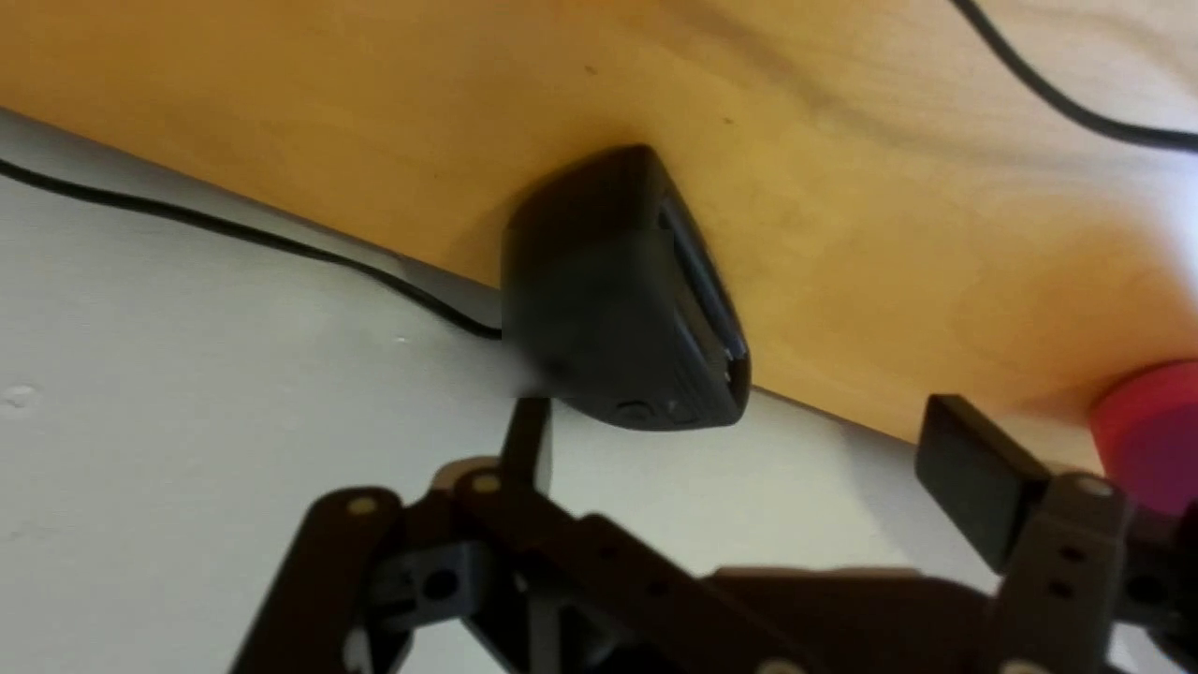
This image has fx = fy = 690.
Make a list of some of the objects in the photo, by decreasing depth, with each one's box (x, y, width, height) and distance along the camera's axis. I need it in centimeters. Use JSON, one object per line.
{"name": "red round object", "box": [1090, 361, 108, 153], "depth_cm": 25.5}
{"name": "black plastic device", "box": [502, 145, 249, 286], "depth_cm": 18.7}
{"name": "black cable", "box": [951, 0, 247, 153], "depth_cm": 15.3}

